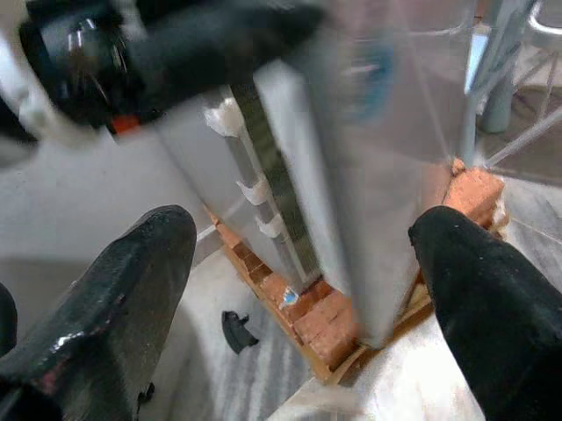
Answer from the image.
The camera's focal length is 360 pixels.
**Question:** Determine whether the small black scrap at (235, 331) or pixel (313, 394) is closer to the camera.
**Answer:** The closer one is pixel (313, 394).

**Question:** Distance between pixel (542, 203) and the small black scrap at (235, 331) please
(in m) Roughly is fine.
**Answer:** I get 0.85 meters.

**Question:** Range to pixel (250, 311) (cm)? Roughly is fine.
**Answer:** About 93 centimeters from the camera.

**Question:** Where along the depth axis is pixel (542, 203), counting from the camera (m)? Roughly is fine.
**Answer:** Pixel (542, 203) sits about 0.91 meters away.

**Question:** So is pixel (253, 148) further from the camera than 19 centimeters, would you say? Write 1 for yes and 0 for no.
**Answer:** 1

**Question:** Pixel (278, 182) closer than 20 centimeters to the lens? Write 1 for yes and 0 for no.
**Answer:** 0

